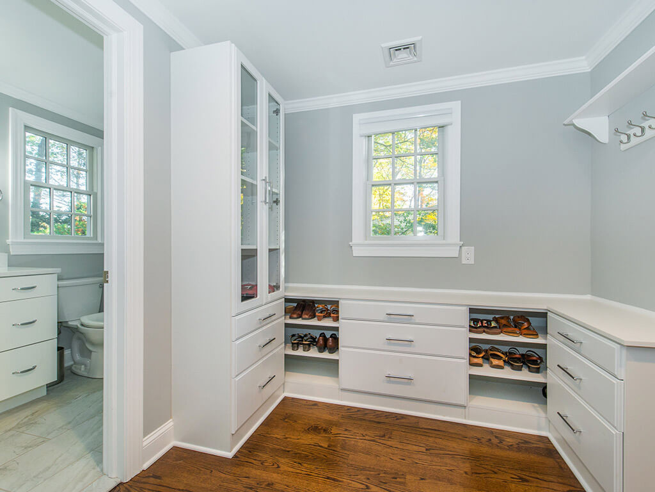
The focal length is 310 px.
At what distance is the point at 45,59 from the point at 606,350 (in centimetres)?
363

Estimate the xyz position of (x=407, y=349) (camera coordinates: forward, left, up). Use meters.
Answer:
(2.07, -0.54, -0.70)

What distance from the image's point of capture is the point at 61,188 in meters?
2.92

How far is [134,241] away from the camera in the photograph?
1516mm

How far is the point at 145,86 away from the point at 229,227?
0.83 m

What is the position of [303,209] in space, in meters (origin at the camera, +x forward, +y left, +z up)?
(2.71, 0.21, 0.32)

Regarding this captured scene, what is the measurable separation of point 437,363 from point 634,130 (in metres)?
1.72

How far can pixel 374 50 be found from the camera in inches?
80.2

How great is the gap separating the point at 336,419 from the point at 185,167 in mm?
1840

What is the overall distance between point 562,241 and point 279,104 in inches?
88.7

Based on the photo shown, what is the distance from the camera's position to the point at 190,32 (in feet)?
6.18

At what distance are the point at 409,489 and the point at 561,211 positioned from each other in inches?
79.1

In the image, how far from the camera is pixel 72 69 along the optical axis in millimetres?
2230

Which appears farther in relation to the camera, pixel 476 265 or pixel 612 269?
pixel 476 265

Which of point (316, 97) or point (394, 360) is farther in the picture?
point (316, 97)

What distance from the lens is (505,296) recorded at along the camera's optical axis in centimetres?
221

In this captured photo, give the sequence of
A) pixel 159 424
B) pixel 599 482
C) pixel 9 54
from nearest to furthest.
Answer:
pixel 599 482
pixel 159 424
pixel 9 54

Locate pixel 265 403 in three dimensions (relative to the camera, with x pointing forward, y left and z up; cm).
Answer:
(207, 42, -106)

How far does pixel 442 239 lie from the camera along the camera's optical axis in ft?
7.91

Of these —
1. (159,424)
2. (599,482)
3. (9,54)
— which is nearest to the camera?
(599,482)

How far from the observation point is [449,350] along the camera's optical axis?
78.4 inches

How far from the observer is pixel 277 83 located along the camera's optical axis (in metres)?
2.45

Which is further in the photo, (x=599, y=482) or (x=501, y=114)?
(x=501, y=114)
